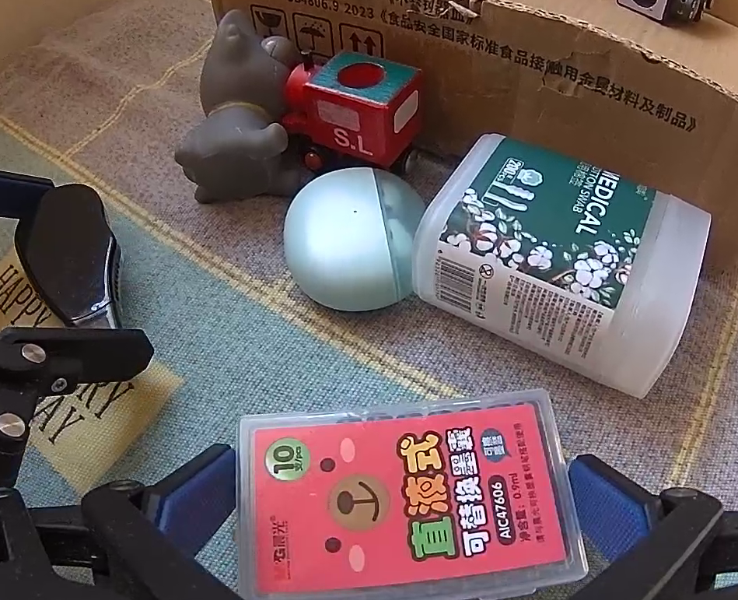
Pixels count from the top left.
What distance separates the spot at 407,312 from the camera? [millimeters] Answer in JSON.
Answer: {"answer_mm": 196}
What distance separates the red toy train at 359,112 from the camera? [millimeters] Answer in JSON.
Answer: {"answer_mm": 194}
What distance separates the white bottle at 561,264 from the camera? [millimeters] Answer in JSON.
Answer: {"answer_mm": 153}
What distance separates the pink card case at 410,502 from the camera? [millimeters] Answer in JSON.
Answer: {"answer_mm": 126}
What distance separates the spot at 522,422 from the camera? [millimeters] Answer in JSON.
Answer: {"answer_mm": 136}
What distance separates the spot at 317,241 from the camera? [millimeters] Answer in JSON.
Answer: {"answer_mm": 190}
